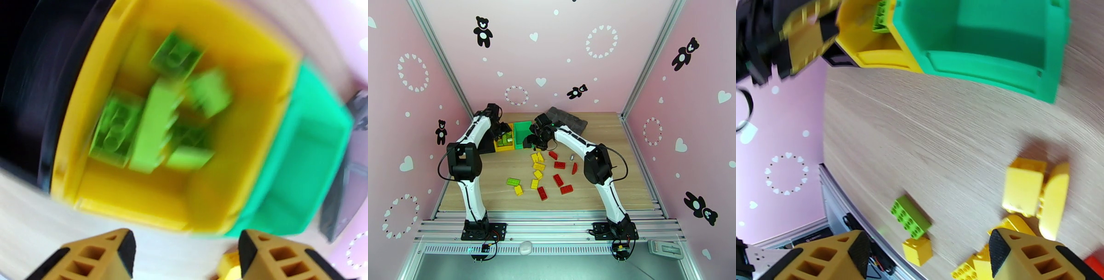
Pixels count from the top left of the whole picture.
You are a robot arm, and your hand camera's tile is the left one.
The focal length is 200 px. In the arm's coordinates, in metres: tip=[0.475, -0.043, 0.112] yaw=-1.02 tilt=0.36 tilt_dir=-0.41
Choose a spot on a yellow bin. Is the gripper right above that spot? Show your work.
Yellow bin: at (134, 210)
Spot straight below the gripper: (156, 167)
Error right in the picture ~ -0.026 m
Error up in the picture ~ -0.019 m
Picture right, in the arm's axes = (cos(yaw), sin(yaw)) = (cos(-1.02), sin(-1.02)) = (0.523, -0.852)
Picture up, in the arm's axes = (-sin(yaw), cos(yaw)) = (0.852, 0.523)
Move = error right * picture right + error up * picture up = -0.026 * (0.523, -0.852) + (-0.019) * (0.852, 0.523) = (-0.030, 0.012) m
New position = tip + move = (0.475, -0.043) + (-0.030, 0.012) = (0.445, -0.031) m
Length of the move = sqrt((-0.030)**2 + 0.012**2) = 0.032 m
Lined up (within 0.02 m)? 0.032 >= 0.02, so no
